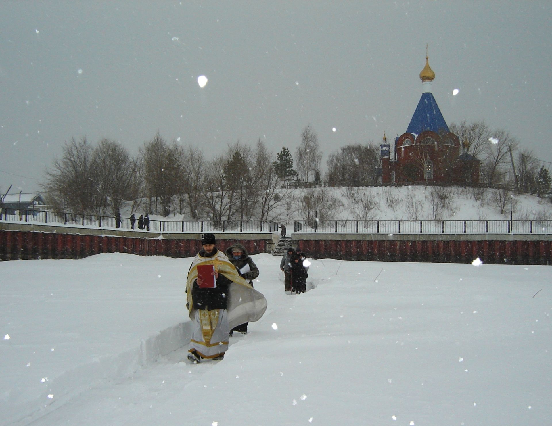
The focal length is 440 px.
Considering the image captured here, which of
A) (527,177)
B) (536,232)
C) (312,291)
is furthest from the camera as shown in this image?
(527,177)

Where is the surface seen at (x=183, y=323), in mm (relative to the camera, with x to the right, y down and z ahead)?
(-1661, 1992, 7938)

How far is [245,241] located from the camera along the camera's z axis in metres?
36.9

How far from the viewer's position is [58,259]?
93.9ft

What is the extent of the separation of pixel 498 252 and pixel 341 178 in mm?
44076

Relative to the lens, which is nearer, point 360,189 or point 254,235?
point 254,235

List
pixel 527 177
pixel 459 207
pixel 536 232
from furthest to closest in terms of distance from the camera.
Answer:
pixel 527 177, pixel 459 207, pixel 536 232

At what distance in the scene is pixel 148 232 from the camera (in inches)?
1455

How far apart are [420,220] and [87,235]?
25815mm

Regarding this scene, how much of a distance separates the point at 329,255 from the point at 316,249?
3.82ft

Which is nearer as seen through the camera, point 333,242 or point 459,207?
point 333,242

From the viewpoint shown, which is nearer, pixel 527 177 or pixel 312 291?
pixel 312 291

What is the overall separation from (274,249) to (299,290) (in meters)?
22.3

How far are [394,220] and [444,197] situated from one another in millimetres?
9296

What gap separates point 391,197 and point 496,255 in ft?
73.8

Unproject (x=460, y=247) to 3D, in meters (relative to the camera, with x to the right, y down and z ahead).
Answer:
(14.12, 2.67, 33.81)

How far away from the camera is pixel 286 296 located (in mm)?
13812

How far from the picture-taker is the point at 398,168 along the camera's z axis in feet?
211

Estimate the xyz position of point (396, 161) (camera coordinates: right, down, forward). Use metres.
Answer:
(17.88, -7.67, 65.31)

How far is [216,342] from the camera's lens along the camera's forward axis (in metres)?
6.53

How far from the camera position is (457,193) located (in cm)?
5509

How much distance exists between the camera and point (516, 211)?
5144cm

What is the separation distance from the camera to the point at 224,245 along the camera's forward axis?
36844mm
